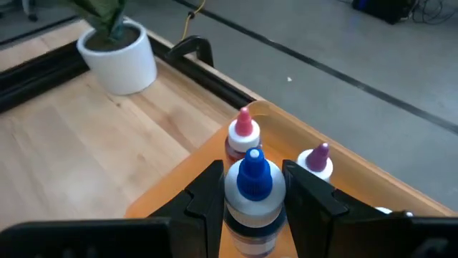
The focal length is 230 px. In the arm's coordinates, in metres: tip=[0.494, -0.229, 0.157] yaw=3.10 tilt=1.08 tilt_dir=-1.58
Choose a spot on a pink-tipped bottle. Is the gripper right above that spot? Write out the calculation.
Pink-tipped bottle: pixel (244, 131)
Spot straight below the gripper: (254, 252)
Offset right in the picture ≈ -0.005 m
Offset up in the picture ≈ 0.066 m
Picture right, in the arm's axes = (cos(yaw), sin(yaw)) = (cos(3.10), sin(3.10)) = (-0.999, 0.042)
Picture up, in the arm's axes = (-sin(yaw), cos(yaw)) = (-0.042, -0.999)
Move = offset right × picture right + offset up × picture up = -0.005 × (-0.999, 0.042) + 0.066 × (-0.042, -0.999) = (0.002, -0.066) m
New position = tip + move = (0.494, -0.229) + (0.002, -0.066) = (0.496, -0.295) m
Length of the move = √(0.002² + (-0.066)²) = 0.066 m
Lined up (within 0.02 m)? 0.066 ≥ 0.02, so no
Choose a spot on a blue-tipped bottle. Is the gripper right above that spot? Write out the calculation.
Blue-tipped bottle: pixel (255, 187)
Spot straight below the gripper: (254, 252)
Offset right in the picture ≈ -0.001 m
Offset up in the picture ≈ -0.016 m (as if seen from straight overhead; perspective puts the point's pixel above the landing spot)
Picture right, in the arm's axes = (cos(yaw), sin(yaw)) = (cos(3.10), sin(3.10)) = (-0.999, 0.042)
Picture up, in the arm's axes = (-sin(yaw), cos(yaw)) = (-0.042, -0.999)
Move = offset right × picture right + offset up × picture up = -0.001 × (-0.999, 0.042) + (-0.016) × (-0.042, -0.999) = (0.002, 0.016) m
New position = tip + move = (0.494, -0.229) + (0.002, 0.016) = (0.496, -0.213) m
Length of the move = √(0.002² + 0.016²) = 0.016 m
Lined up (within 0.02 m)? 0.016 < 0.02, so yes
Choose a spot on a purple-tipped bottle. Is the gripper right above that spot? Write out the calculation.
Purple-tipped bottle: pixel (313, 160)
Spot straight below the gripper: (254, 252)
Offset right in the picture ≈ 0.046 m
Offset up in the picture ≈ 0.037 m
Picture right, in the arm's axes = (cos(yaw), sin(yaw)) = (cos(3.10), sin(3.10)) = (-0.999, 0.042)
Picture up, in the arm's axes = (-sin(yaw), cos(yaw)) = (-0.042, -0.999)
Move = offset right × picture right + offset up × picture up = 0.046 × (-0.999, 0.042) + 0.037 × (-0.042, -0.999) = (-0.048, -0.035) m
New position = tip + move = (0.494, -0.229) + (-0.048, -0.035) = (0.446, -0.264) m
Length of the move = √((-0.048)² + (-0.035)²) = 0.059 m
Lined up (within 0.02 m)? 0.059 ≥ 0.02, so no
